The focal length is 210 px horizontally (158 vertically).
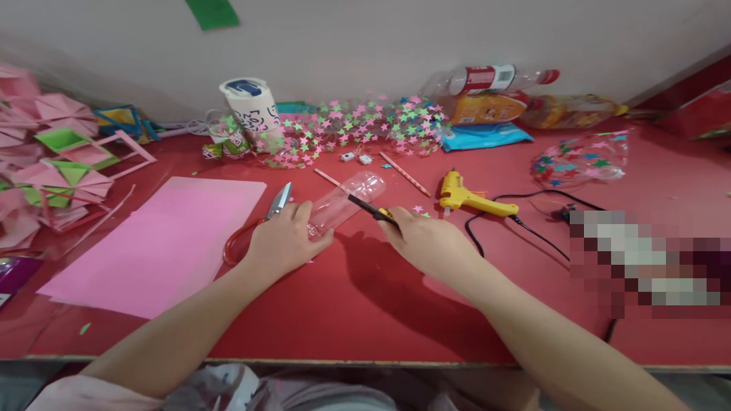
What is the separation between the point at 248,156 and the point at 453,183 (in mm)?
434

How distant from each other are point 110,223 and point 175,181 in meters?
0.15

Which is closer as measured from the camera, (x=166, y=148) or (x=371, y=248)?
(x=371, y=248)

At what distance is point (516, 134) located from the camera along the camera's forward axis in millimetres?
537

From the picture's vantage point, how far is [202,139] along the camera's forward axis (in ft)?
1.63

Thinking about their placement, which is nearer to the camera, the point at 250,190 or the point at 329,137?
the point at 250,190

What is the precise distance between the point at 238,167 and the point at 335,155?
0.22m

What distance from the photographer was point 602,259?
399 mm

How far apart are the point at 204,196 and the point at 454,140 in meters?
0.56

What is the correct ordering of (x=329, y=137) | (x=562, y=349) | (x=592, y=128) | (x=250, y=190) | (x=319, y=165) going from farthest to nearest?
1. (x=592, y=128)
2. (x=329, y=137)
3. (x=319, y=165)
4. (x=250, y=190)
5. (x=562, y=349)

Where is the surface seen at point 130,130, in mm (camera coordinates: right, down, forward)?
(-535, -225, 394)

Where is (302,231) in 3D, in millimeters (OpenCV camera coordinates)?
(-83, 45, 268)

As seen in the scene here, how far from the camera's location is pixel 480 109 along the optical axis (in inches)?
19.35

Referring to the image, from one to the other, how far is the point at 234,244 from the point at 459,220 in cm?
36.3

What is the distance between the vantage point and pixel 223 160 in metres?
0.44

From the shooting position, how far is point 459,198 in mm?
387

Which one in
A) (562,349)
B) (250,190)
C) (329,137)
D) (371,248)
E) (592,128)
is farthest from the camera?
(592,128)

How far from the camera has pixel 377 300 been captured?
0.29 metres

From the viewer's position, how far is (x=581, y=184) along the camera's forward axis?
464 millimetres

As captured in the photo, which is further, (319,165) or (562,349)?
(319,165)

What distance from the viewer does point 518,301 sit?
22.4 centimetres

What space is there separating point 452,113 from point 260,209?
19.05 inches

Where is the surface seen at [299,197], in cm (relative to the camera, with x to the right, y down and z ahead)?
(-12.8, -2.1, 39.1)
